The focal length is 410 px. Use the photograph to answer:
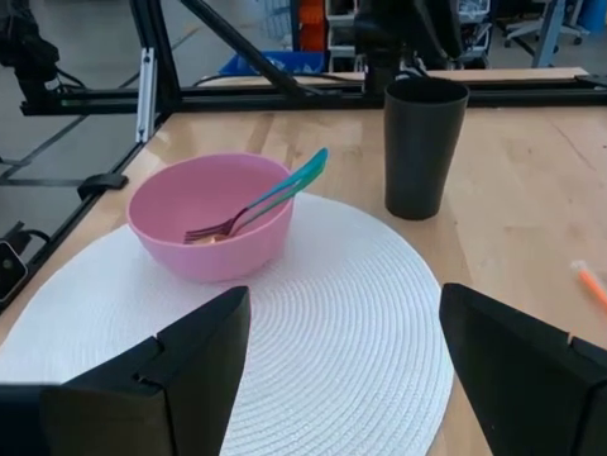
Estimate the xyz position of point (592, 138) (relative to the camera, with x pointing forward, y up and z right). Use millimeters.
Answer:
(548, 121, 391)

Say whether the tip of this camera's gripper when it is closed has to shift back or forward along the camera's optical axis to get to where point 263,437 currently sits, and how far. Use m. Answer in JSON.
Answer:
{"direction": "forward", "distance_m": 0.151}

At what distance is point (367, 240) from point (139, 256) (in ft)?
0.746

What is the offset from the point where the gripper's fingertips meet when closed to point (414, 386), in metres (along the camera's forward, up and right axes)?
(0.171, -0.091, 0.066)

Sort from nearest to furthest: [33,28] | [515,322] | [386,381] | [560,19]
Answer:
[515,322], [386,381], [33,28], [560,19]

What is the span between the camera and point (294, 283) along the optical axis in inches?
14.41

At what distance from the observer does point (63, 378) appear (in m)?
0.303

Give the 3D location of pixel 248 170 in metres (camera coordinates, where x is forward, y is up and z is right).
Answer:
(0.413, 0.058, -0.055)

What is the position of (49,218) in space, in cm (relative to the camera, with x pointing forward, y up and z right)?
(194.0, 4.5, -121.4)

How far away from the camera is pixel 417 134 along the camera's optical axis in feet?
1.228

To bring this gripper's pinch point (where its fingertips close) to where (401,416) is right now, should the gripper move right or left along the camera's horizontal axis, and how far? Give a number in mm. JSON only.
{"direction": "right", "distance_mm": 54}

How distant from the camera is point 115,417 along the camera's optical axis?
0.148ft

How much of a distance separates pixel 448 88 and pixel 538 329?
373 mm

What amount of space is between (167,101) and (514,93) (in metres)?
0.567

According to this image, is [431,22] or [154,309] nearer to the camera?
[154,309]

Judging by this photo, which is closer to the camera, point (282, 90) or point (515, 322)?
point (515, 322)

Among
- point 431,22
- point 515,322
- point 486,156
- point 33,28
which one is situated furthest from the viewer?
point 33,28

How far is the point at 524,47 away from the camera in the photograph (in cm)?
332.3

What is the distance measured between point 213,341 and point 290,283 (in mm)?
292

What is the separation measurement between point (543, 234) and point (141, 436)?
1.428ft

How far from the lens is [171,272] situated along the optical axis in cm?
38.6

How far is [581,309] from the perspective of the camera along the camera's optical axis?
12.87 inches

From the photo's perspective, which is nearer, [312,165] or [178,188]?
[312,165]

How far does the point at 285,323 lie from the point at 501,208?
0.271 metres

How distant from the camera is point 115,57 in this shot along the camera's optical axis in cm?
356.1

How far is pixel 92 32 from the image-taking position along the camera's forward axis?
13.858 ft

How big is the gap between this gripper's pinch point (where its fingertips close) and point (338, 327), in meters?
0.224
